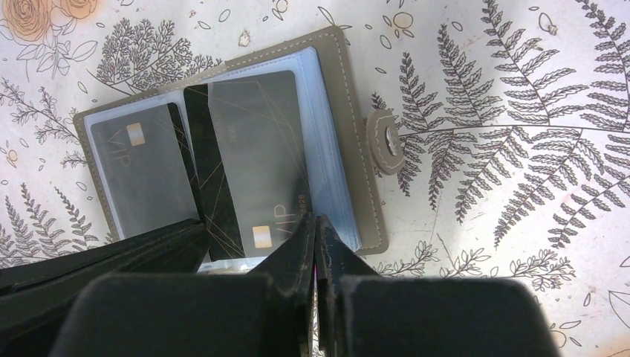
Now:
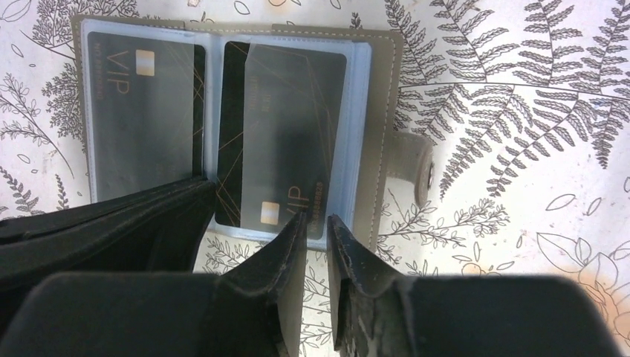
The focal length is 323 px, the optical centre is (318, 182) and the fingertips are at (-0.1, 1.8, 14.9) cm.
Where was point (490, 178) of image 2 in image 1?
[553, 227]
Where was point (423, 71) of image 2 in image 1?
[477, 113]
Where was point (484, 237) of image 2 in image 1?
[545, 291]
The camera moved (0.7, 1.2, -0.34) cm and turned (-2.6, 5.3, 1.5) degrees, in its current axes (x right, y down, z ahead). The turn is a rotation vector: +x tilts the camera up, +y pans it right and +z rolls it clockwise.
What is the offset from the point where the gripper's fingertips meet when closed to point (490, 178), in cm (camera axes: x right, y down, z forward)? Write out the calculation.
Match in image 1: (553, 227)
Lens distortion: small
Without the rotation = (553, 227) rotated by (2.6, -5.3, -1.5) degrees = (510, 205)
Disparity in y = 205 - 178 = 27 px
Pixels from centre = 205 - 182 = 23 px
Depth = (focal length * move down - pixels from centre * move ahead) / disparity = (323 * 1.2 - 23 * (-0.34)) / 27 = (387.6 - (-7.82)) / 27 = 395.42 / 27 = 14.6 cm
Right of the camera = (x - centre x) * depth / focal length = (490 - 318) * 14.6 / 323 = 7.8 cm
Down from the camera = (y - centre y) * depth / focal length = (178 - 182) * 14.6 / 323 = -0.2 cm
Offset = (right, down, depth) - fingertips = (7.8, -0.2, 14.6) - (-0.1, 1.8, 14.9) = (7.9, -2.0, -0.3) cm
Would closing now pinch that exact spot? no
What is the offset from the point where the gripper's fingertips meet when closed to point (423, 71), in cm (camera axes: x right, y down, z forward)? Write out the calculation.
Match in image 1: (477, 113)
Lens distortion: small
Without the rotation = (477, 113) rotated by (2.6, -5.3, -1.5) degrees = (441, 97)
Disparity in y = 97 - 71 = 26 px
Pixels from centre = 97 - 182 = -85 px
Depth = (focal length * move down - pixels from centre * move ahead) / disparity = (323 * 1.2 - (-85) * (-0.34)) / 26 = (387.6 - 28.9) / 26 = 358.7 / 26 = 13.8 cm
Right of the camera = (x - centre x) * depth / focal length = (423 - 318) * 13.8 / 323 = 4.5 cm
Down from the camera = (y - centre y) * depth / focal length = (71 - 182) * 13.8 / 323 = -4.7 cm
Offset = (right, down, depth) - fingertips = (4.5, -4.7, 13.8) - (-0.1, 1.8, 14.9) = (4.6, -6.5, -1.1) cm
Would closing now pinch that exact spot? no
